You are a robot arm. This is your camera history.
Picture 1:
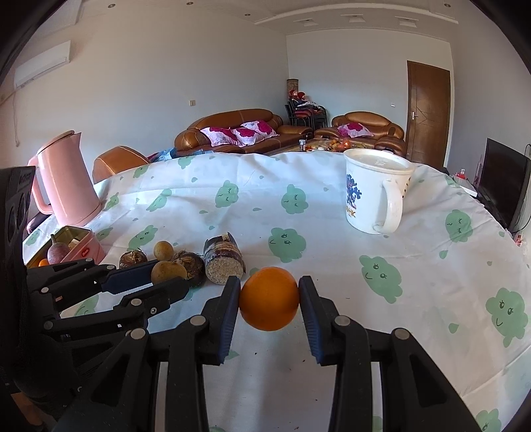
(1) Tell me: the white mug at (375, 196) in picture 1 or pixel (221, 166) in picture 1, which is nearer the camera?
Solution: the white mug at (375, 196) in picture 1
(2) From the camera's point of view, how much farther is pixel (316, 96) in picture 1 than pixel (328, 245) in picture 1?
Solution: around 130.5 inches
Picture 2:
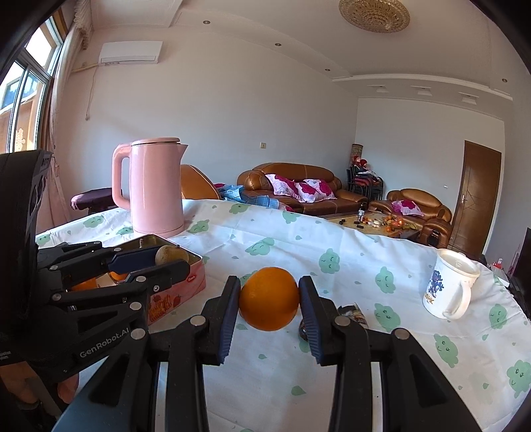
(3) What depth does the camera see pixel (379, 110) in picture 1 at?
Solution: around 116.1 inches
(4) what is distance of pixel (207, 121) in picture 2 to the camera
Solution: around 91.3 inches
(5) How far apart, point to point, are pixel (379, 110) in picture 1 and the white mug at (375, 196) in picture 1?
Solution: around 158.8 inches
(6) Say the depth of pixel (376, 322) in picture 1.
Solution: around 5.7 inches
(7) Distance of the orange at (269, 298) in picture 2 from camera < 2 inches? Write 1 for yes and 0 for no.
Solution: 0
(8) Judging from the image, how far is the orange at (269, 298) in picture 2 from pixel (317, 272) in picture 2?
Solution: around 10.4 inches
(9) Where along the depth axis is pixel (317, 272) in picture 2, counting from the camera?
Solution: around 13.8 inches
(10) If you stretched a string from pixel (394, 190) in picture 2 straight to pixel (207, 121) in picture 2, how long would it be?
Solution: around 134.0 inches
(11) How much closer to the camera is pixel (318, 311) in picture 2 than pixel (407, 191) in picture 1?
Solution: 7.8 inches
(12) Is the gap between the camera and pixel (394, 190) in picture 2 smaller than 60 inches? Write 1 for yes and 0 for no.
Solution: 0
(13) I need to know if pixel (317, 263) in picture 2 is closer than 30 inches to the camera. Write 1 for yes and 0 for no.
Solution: 1
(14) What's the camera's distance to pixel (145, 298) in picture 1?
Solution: around 4.1 inches
